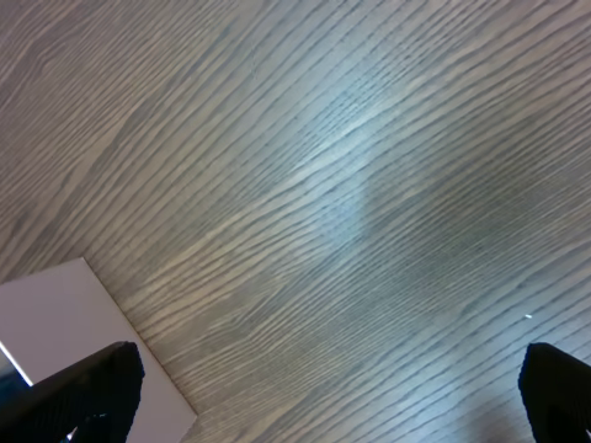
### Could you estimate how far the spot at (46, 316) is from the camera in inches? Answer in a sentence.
The z-distance from the camera to the spot at (46, 316) is 12.1 inches.

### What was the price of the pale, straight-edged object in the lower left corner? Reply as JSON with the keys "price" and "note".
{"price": null, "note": "The photo can't show what it cost."}

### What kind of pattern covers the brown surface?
Streaky wood grain

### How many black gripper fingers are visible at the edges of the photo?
There are two black gripper fingers visible.

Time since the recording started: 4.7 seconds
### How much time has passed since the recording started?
4.7 seconds

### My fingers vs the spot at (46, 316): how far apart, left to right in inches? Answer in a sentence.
Taken left-right from the claw, the spot at (46, 316) is located 8.6 inches left.

